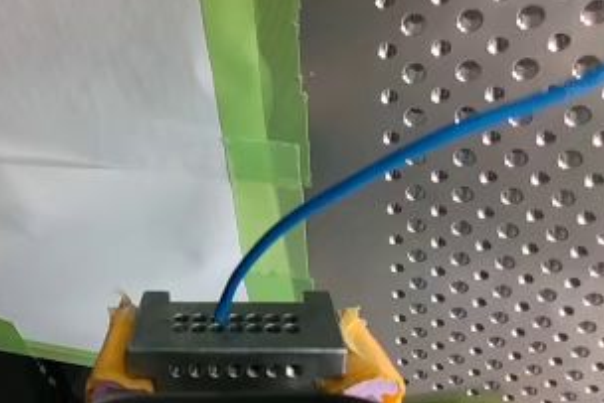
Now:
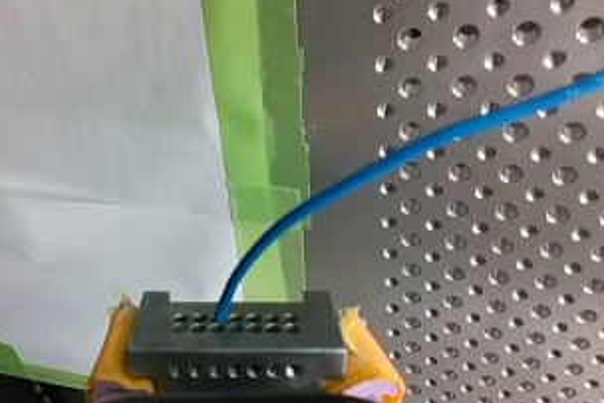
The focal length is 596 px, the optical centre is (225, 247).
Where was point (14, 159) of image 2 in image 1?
[5, 125]
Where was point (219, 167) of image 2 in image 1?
[214, 123]
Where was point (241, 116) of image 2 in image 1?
[235, 65]
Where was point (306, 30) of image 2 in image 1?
out of view
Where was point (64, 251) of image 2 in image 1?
[60, 220]
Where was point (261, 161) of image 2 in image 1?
[257, 114]
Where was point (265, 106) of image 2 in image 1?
[260, 53]
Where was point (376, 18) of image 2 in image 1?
out of view
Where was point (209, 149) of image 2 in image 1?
[204, 104]
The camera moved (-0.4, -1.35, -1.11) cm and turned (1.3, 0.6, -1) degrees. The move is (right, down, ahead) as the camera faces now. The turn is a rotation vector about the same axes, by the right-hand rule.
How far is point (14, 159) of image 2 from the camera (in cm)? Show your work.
Same point in image 1: (5, 125)
Lens distortion: small
Without the rotation = (5, 125) rotated by (-1.3, -0.6, 1) degrees = (1, 135)
Parallax in y = 135 - 159 = -24 px
Pixels from centre = 135 - 247 = -112 px
Depth = (focal length × move down - pixels from centre × move ahead) / parallax = (596 × (-1.35) - (-112) × (-1.11)) / (-24) = (-804.6 - 124.32) / (-24) = -928.92 / (-24) = 38.7 cm
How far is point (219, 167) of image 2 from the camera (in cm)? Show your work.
Same point in image 1: (214, 123)
Lens distortion: small
Without the rotation = (214, 123) rotated by (-1.3, -0.6, 1) degrees = (210, 137)
Parallax in y = 137 - 167 = -30 px
Pixels from centre = 137 - 247 = -110 px
Depth = (focal length × move down - pixels from centre × move ahead) / parallax = (596 × (-1.35) - (-110) × (-1.11)) / (-30) = (-804.6 - 122.1) / (-30) = -926.7 / (-30) = 30.9 cm
